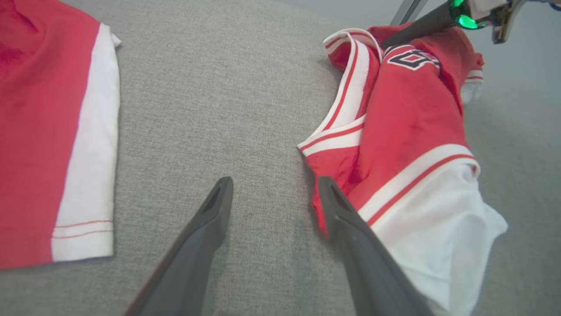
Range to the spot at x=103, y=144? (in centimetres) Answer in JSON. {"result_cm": 13.0}
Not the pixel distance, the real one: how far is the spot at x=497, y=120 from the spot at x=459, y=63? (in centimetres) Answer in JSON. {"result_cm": 12.4}
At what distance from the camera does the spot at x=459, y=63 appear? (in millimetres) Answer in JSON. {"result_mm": 199}
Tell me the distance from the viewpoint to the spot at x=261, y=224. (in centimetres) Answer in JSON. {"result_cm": 13.2}
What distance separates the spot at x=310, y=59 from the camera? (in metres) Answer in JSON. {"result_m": 0.234}
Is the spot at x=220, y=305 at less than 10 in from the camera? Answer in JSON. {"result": true}
